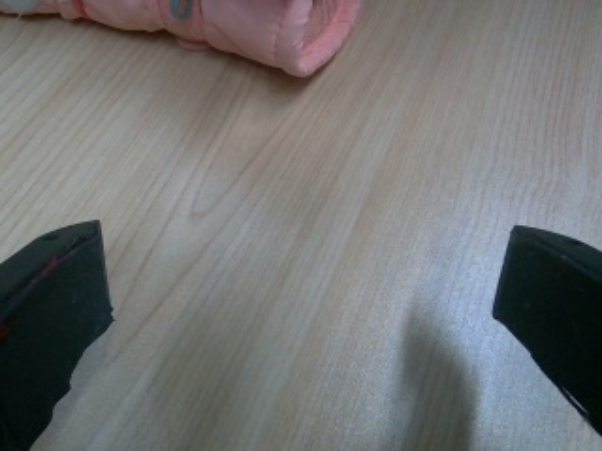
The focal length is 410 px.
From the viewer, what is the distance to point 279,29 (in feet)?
0.434

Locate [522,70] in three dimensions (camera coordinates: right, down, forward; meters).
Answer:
(0.082, -0.058, 0.161)

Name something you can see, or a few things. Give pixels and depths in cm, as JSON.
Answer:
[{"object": "cuff", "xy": [241, 23], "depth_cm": 13.6}]

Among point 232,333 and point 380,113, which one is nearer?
point 232,333

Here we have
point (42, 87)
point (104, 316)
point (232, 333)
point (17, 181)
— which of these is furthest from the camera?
point (42, 87)

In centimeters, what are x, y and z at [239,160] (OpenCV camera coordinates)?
(-2.1, -2.2, 13.7)

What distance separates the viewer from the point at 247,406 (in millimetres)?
101

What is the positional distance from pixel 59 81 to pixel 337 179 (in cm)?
11.8

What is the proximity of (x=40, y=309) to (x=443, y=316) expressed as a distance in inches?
3.81

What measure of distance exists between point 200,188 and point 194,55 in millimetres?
65

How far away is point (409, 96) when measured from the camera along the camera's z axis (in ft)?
0.501

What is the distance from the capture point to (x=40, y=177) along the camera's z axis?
5.18 inches

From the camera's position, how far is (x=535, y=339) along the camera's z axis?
0.082 metres

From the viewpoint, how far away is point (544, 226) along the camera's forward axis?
12.9 centimetres

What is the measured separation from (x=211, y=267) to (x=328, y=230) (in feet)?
0.121

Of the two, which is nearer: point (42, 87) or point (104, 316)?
point (104, 316)

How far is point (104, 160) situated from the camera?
0.135 meters

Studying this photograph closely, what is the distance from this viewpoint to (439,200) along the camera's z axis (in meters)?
0.132
